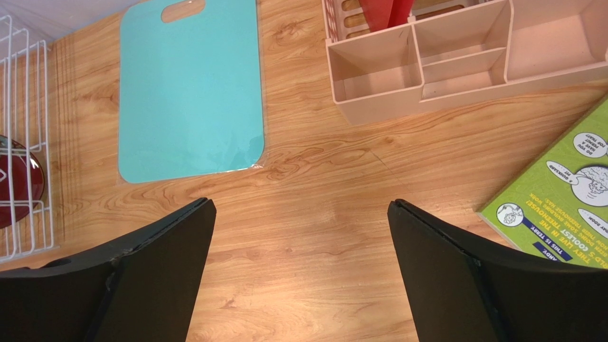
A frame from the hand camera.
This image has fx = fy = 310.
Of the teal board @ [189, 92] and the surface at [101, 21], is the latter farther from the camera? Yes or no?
Yes.

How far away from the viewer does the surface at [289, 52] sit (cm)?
Seen from the camera, the surface at [289, 52] lies at a depth of 41.6 centimetres.

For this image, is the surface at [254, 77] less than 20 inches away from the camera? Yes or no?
Yes.

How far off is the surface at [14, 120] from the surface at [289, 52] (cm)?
distance from the surface at [289, 52] to the surface at [14, 120] is roughly 55.4 centimetres

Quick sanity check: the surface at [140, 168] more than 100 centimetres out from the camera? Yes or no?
No.

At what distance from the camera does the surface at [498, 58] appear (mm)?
The distance between the lens and the surface at [498, 58] is 300 millimetres.

